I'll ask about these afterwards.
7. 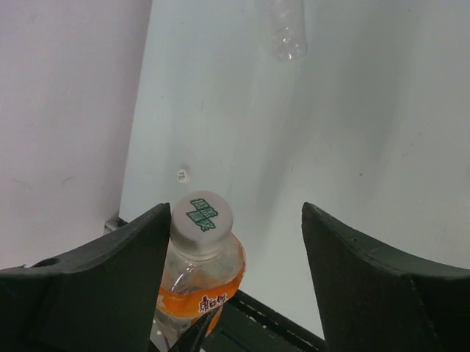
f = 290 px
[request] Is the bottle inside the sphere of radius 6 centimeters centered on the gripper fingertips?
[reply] Yes.
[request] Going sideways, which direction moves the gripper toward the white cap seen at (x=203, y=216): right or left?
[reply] Left.
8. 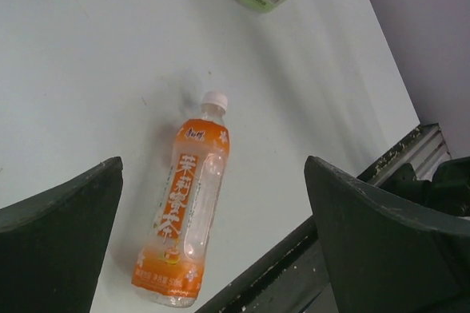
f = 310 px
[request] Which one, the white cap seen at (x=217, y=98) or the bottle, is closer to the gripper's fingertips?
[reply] The bottle.
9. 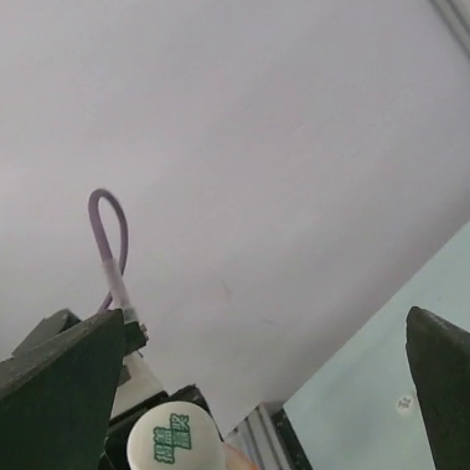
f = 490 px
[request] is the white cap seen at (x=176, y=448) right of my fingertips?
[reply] No.
